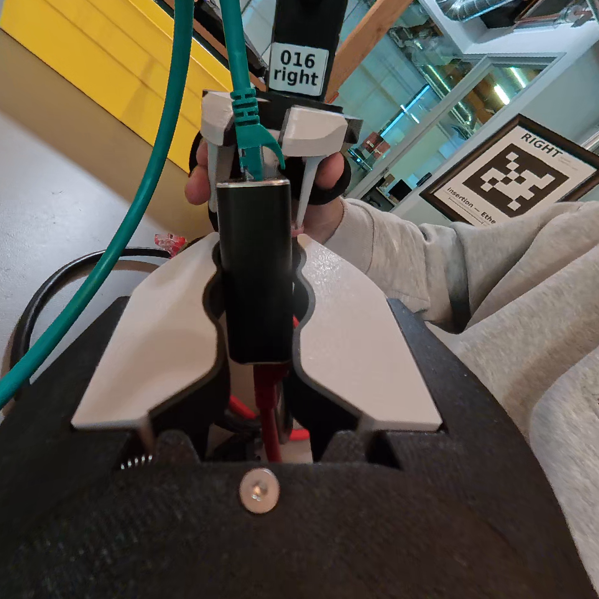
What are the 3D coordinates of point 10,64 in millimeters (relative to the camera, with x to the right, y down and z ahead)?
(-252, -204, 243)

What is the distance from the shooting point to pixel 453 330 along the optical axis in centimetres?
44.1

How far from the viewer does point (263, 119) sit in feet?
0.568

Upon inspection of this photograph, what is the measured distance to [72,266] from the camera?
0.547 ft

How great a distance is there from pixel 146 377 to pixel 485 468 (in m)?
0.065

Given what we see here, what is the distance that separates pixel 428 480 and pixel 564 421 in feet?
0.914

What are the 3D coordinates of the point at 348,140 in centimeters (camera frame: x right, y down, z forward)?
(2.6, -9.3, 18.7)

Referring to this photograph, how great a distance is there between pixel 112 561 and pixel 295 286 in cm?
7.4

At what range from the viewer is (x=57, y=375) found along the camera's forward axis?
0.069m

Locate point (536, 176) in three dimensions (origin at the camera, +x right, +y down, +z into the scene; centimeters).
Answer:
(54.8, -30.1, 82.7)

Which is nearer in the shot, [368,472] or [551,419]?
[368,472]

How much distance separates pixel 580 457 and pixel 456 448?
26.4 centimetres

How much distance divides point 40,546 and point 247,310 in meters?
0.070

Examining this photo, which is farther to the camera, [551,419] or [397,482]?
[551,419]

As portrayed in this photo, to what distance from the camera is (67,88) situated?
0.289 metres

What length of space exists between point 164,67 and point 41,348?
318 millimetres

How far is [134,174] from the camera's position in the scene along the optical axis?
0.280 meters

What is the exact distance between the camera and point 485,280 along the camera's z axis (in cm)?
39.2

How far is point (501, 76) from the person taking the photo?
362.7 centimetres

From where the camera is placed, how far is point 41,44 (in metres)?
0.276
